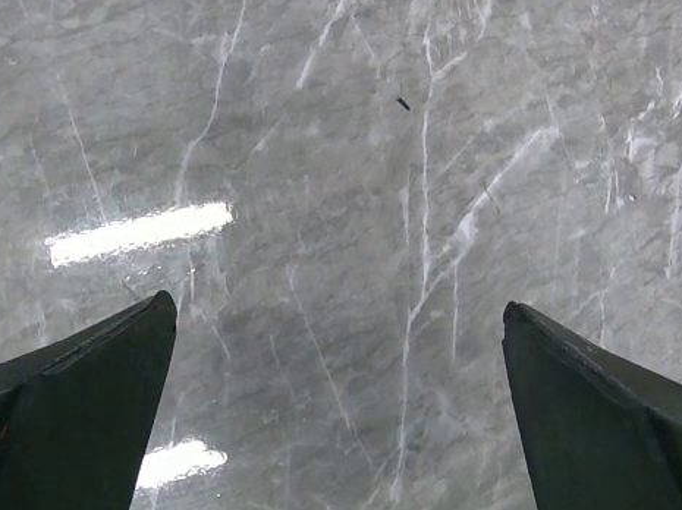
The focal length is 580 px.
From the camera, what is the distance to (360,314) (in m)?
0.333

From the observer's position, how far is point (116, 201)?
30.8 cm

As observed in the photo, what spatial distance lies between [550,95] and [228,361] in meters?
0.259

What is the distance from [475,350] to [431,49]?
0.187 m

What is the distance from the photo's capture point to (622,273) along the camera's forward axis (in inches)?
14.57

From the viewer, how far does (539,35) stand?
0.364 meters

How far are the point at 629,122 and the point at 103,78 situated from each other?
0.328m

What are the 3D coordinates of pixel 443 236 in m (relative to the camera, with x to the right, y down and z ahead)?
(0.062, -0.011, 0.345)

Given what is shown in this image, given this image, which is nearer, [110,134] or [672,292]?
[110,134]

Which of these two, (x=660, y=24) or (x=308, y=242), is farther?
(x=660, y=24)

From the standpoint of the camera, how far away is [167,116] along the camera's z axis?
0.315 m

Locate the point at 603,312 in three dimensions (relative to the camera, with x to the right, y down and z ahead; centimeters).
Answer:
(17.0, 3.8, 36.6)

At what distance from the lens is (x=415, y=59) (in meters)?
0.346

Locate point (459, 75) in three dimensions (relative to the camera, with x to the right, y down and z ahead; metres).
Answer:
(0.074, -0.111, 0.351)

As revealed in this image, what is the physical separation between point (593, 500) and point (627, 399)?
0.020 metres

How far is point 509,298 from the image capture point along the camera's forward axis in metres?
0.353

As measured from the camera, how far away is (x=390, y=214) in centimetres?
33.9

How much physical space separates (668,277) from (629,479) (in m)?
0.348

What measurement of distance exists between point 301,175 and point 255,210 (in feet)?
0.108

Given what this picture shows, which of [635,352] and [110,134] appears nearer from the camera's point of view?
[110,134]

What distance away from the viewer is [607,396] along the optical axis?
0.086 meters
